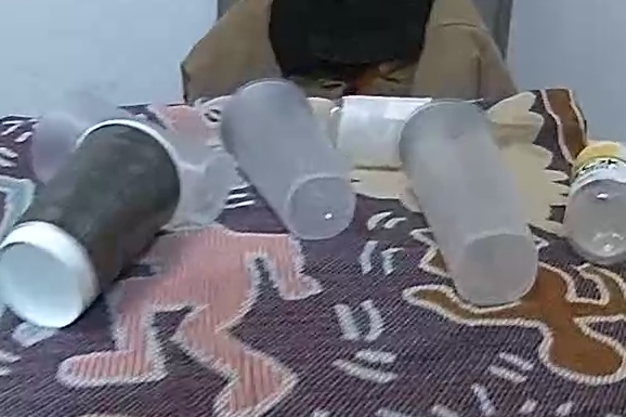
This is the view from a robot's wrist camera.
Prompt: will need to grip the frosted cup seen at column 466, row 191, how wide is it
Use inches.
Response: A gripper closing on the frosted cup seen at column 466, row 191 needs an opening of about 2.7 inches.

